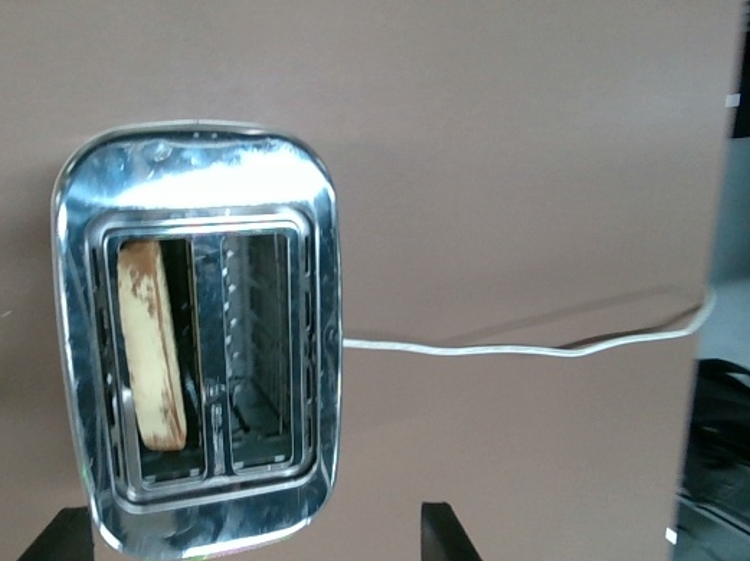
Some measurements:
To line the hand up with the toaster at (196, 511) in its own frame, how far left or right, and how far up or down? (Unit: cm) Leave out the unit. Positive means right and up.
(-4.4, -7.4)
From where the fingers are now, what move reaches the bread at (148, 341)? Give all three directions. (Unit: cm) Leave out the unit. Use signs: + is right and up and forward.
(-6.4, +2.9, +13.3)
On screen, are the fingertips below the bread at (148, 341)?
yes
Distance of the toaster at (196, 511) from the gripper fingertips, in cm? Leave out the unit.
17.4
